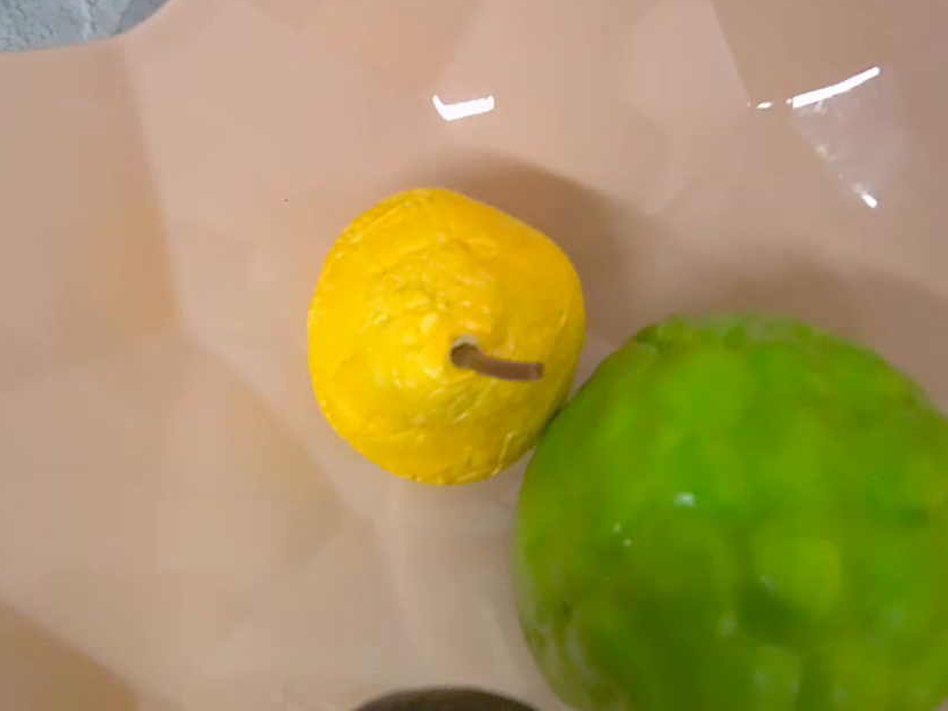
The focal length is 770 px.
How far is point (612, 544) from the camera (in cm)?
10.8
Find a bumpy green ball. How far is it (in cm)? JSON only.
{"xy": [746, 540], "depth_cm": 9.9}
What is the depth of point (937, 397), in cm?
15.1
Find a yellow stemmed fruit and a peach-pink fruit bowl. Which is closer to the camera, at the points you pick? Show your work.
Yellow stemmed fruit: at (446, 340), depth ≈ 11.9 cm
Peach-pink fruit bowl: at (877, 148), depth ≈ 14.8 cm
Comparison: 11.9 < 14.8
Closer to the camera: yellow stemmed fruit
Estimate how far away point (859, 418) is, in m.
0.10
